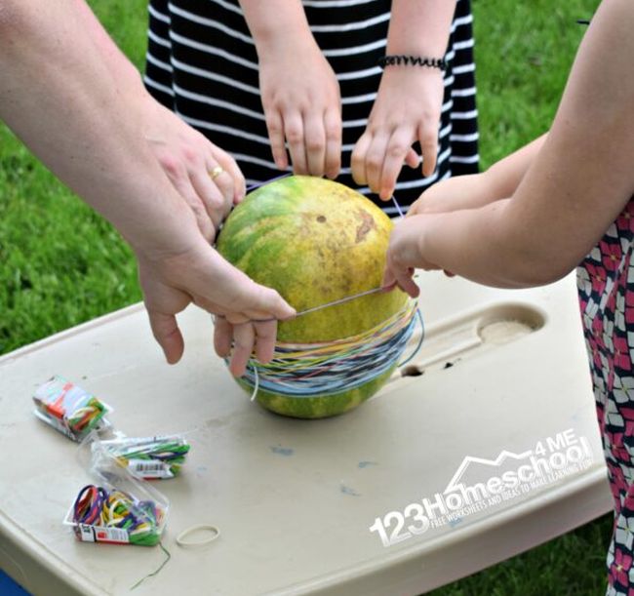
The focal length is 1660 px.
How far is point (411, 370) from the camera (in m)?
1.77
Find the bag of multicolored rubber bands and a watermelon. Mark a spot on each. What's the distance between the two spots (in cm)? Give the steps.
Bag of multicolored rubber bands: at (117, 506), depth ≈ 155.7 cm
Watermelon: at (314, 271), depth ≈ 156.9 cm
Offset in the image plane ≈ 28.7 cm
Depth offset = 156.9 − 155.7 = 1.2 cm
Distance = √(offset in the image plane² + depth offset²) = √(28.7² + 1.2²) = 28.7 cm
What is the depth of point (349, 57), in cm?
185.9
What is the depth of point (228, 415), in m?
1.71
